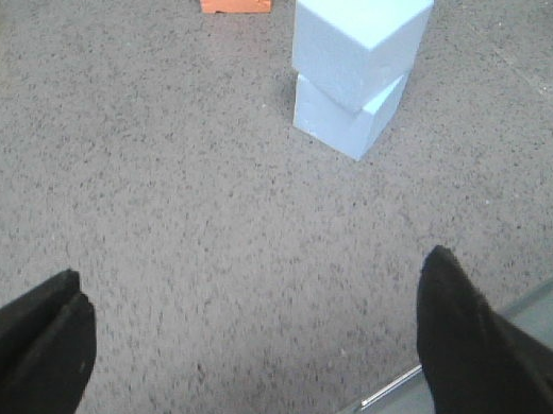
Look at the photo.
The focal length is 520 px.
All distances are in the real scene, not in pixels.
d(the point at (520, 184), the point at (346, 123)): 13.8 cm
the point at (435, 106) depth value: 42.3 cm
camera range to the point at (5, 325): 7.9 cm
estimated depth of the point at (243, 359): 32.6 cm
